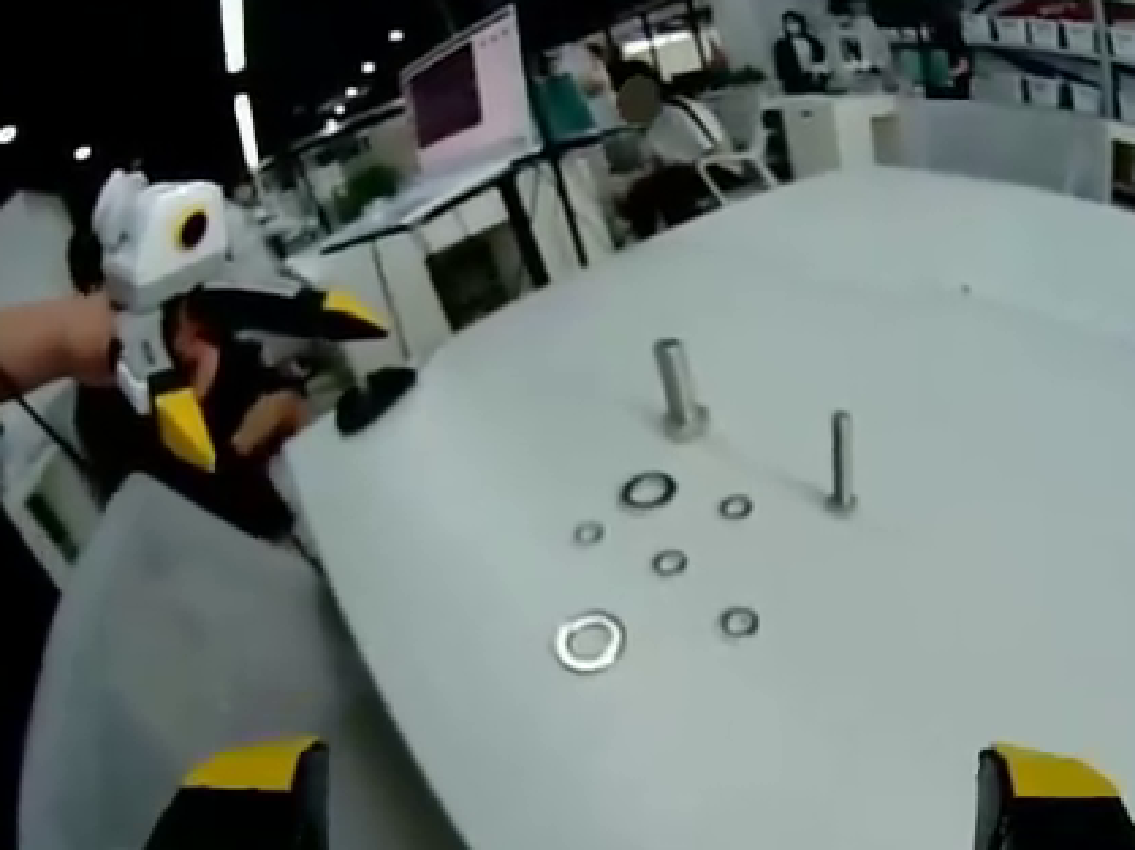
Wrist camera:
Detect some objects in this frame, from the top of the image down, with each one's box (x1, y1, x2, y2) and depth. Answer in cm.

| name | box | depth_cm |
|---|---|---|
| computer monitor | [402, 8, 538, 174] | 77.7 |
| white desk | [768, 92, 899, 179] | 271.7 |
| metal bolt | [654, 339, 709, 443] | 37.9 |
| metal bolt | [828, 410, 858, 516] | 29.8 |
| metal washer | [619, 470, 676, 511] | 35.5 |
| metal washer | [720, 606, 760, 641] | 26.4 |

